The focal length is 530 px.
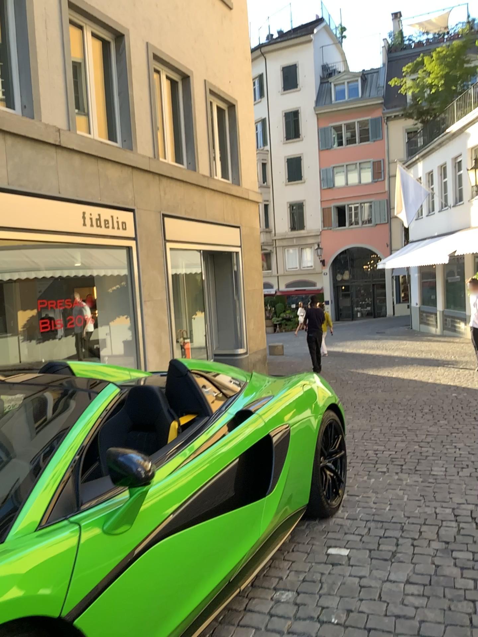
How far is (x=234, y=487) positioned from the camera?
235 cm

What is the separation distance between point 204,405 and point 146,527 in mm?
970

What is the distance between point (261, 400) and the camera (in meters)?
2.93

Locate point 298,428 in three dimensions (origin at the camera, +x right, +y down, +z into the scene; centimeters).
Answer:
(34, 65, 296)

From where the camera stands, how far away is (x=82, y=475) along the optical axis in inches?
71.7

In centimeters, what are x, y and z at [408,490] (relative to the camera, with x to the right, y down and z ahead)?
(122, 128, 381)

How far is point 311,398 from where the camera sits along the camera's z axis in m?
3.25

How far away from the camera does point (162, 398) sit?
282 cm

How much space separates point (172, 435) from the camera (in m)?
2.57

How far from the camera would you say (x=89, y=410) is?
1.98 m

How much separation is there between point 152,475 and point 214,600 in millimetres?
693

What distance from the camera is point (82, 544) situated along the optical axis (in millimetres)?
1535

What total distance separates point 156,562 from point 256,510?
79cm

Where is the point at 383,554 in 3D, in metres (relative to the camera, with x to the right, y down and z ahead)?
(0.78, 1.30, 2.83)

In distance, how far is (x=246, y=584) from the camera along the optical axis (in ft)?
8.49

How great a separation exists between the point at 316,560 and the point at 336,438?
1056mm
